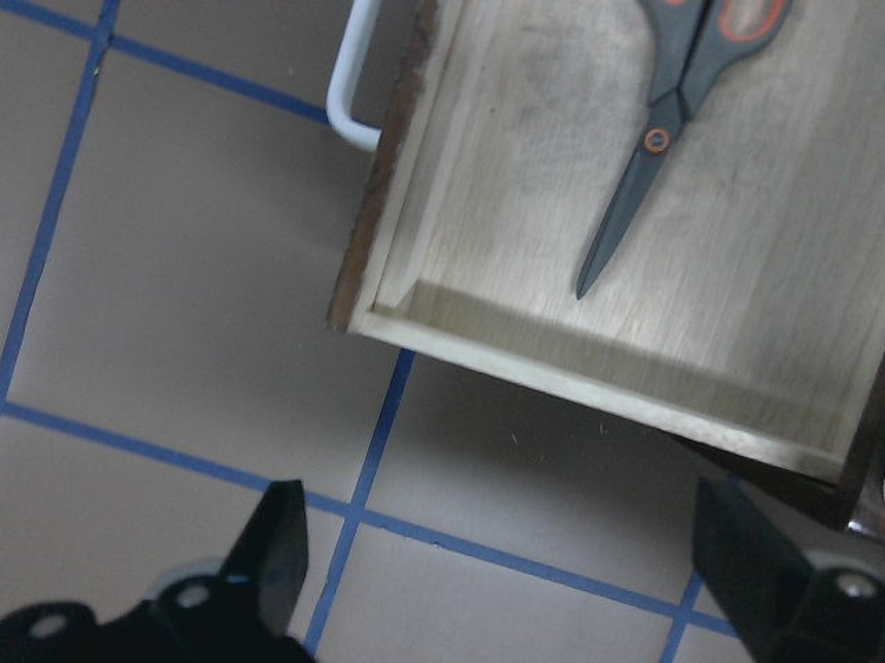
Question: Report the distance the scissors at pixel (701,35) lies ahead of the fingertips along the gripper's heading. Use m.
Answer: Approximately 0.168 metres.

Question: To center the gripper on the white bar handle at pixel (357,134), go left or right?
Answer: Easy: left.

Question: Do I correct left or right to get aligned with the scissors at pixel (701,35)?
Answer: Hmm, right.

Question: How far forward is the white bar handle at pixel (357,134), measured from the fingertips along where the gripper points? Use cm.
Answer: 13.9 centimetres from the fingertips.

